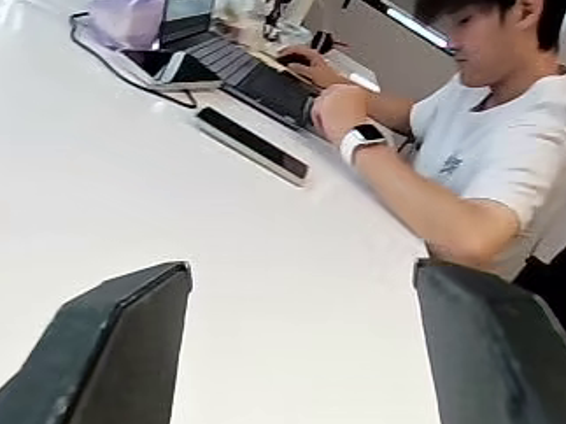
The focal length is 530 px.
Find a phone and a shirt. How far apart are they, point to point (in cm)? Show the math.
Phone: pixel (219, 127), depth ≈ 62.4 cm
Shirt: pixel (512, 153), depth ≈ 78.2 cm
Difference across the image ≈ 40.3 cm
Depth difference = 78.2 − 62.4 = 15.8 cm
Straight-line distance = √(difference across the image² + depth difference²) = √(40.3² + 15.8²) = 43.3 cm
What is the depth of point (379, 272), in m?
0.54
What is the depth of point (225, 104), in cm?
73.9
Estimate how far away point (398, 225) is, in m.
0.69
